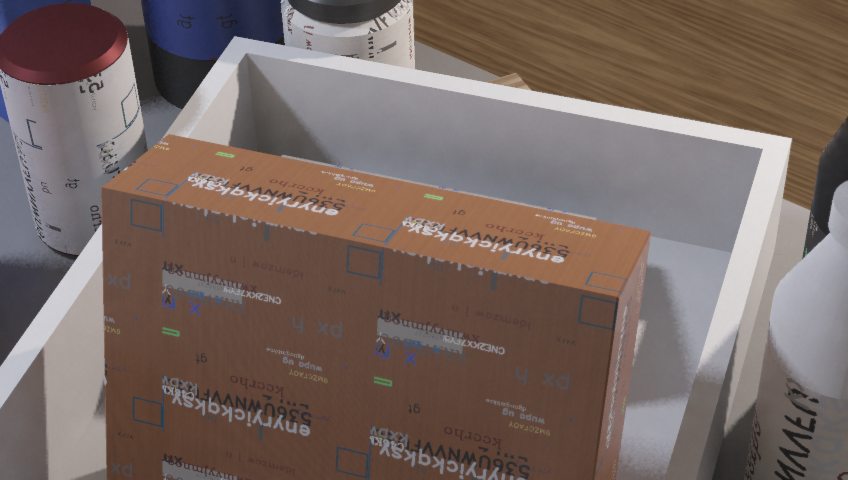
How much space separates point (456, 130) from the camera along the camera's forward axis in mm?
889

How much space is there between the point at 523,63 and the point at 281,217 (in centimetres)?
171.0

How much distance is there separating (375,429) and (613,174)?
0.832 ft

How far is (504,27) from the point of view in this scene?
7.888 feet

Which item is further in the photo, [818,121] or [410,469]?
[818,121]

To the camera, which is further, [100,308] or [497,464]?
[100,308]

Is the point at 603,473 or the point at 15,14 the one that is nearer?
the point at 603,473

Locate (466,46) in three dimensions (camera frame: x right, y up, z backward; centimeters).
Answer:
(6.0, 27.1, -237.3)

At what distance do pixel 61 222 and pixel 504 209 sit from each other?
11.68 inches

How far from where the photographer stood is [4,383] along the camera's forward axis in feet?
2.390

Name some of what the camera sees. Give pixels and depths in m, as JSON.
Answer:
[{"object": "can", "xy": [70, 114], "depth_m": 0.828}]

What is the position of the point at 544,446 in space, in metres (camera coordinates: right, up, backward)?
(0.047, -0.080, -0.655)

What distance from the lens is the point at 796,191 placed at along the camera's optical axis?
6.982ft

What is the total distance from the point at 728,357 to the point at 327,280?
0.187 metres

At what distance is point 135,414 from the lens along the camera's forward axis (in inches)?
28.10

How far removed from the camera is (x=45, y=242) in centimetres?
89.8

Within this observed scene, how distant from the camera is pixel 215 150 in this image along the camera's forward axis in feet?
2.332

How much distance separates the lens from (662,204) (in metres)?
0.876
